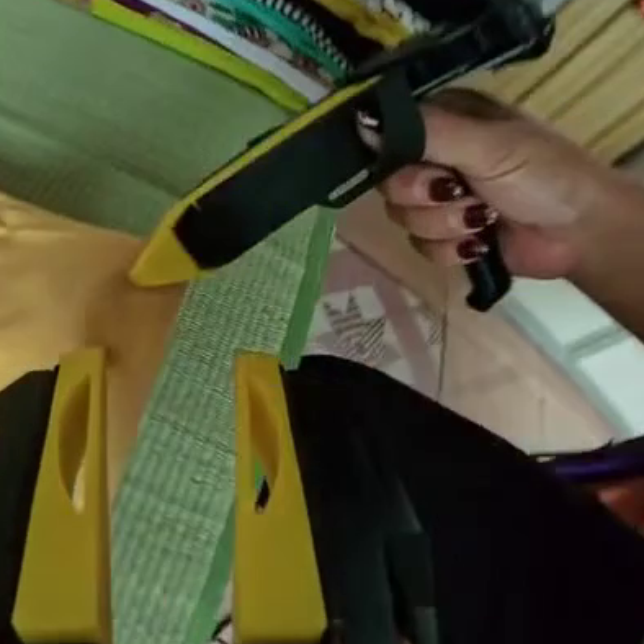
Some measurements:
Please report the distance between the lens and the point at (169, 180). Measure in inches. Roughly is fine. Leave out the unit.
11
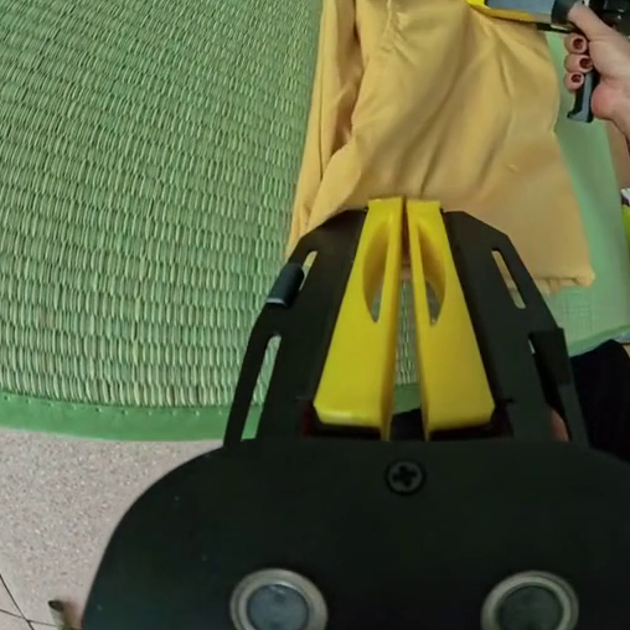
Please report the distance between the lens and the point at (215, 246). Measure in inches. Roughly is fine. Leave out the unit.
5
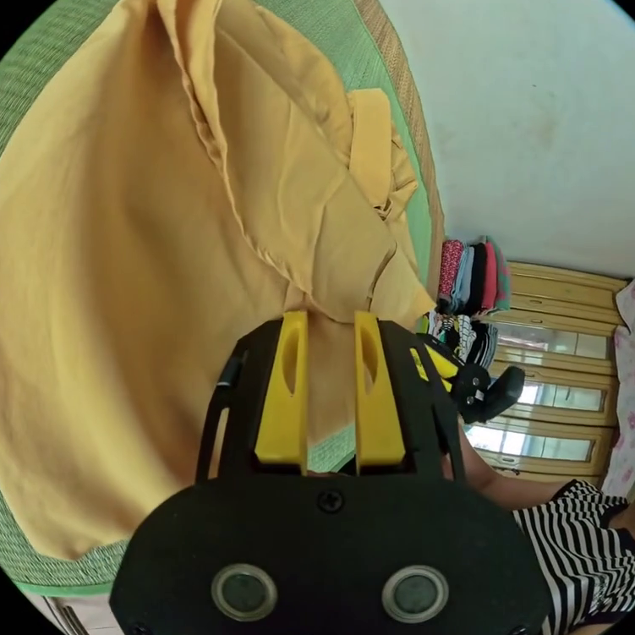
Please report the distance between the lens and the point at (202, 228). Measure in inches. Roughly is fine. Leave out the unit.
4
